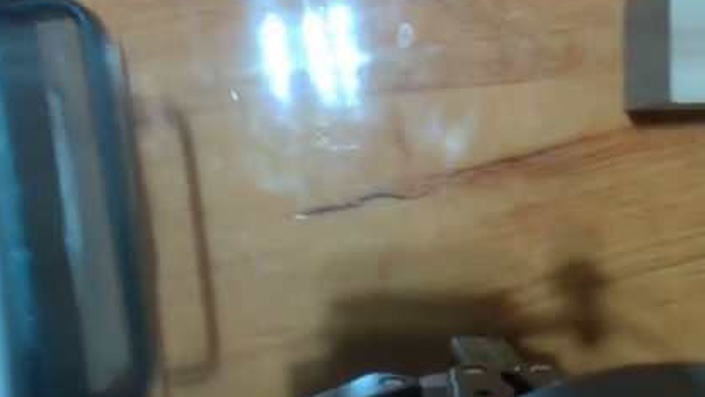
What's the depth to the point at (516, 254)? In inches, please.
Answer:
I'd estimate 16.2 inches.
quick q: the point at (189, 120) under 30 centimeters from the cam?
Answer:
No
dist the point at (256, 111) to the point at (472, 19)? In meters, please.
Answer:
The distance is about 0.124 meters.
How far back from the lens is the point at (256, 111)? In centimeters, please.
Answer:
Its depth is about 40.3 centimeters.
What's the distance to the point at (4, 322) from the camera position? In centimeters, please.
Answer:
Around 22.0 centimeters.
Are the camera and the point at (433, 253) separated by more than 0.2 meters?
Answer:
Yes
